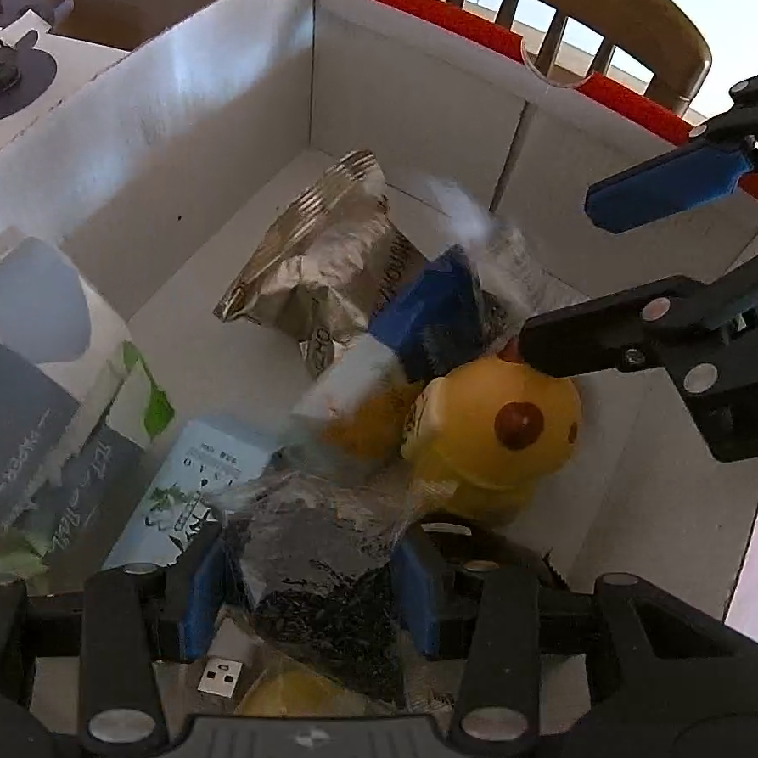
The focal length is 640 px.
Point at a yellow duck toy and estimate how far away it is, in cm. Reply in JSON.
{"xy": [487, 428], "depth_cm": 16.7}
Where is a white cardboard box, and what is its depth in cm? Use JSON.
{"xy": [157, 175], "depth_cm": 22.1}
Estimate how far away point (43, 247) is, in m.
0.169
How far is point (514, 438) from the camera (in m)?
0.165
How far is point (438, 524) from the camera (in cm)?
19.0
